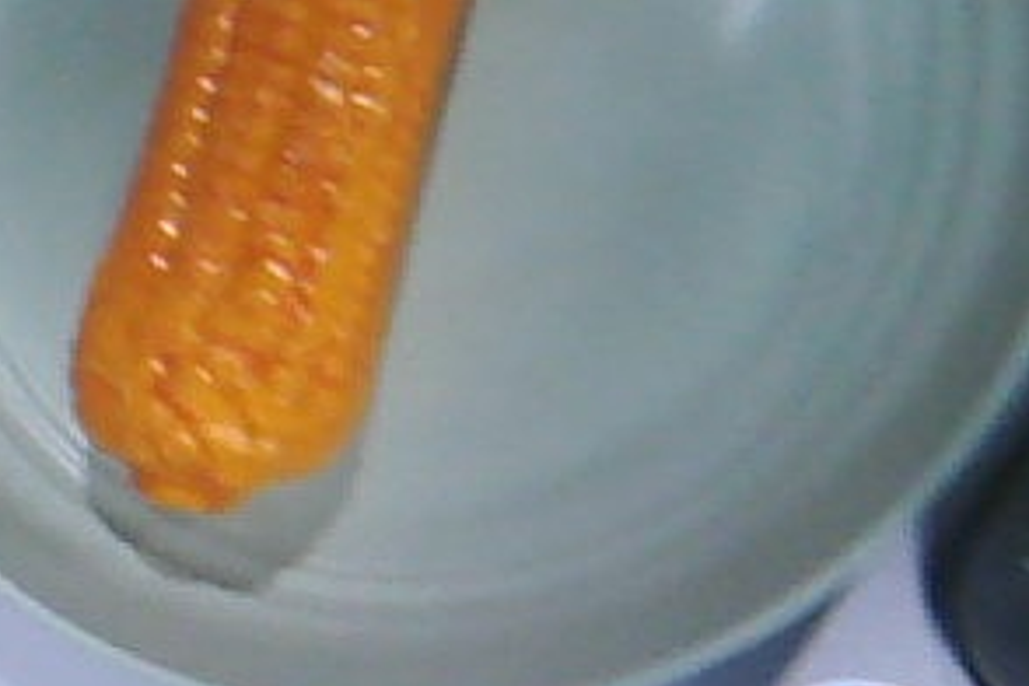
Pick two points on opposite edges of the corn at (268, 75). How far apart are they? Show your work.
True span ≈ 3.8 cm
Edges: (174, 51), (438, 119)
Span in pixels = √((438 − 174)² + (119 − 51)²) = 273 px
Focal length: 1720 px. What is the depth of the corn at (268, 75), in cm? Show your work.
Depth = focal length × true span / span in pixels = 1720 × 3.8 / 273 = 23.9 cm
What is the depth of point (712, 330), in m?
0.265
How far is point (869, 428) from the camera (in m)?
0.251
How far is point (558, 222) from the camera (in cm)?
26.8
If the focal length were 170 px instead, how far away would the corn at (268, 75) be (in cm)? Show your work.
Depth = focal length × true span / span in pixels = 170 × 3.8 / 273 = 2.4 cm
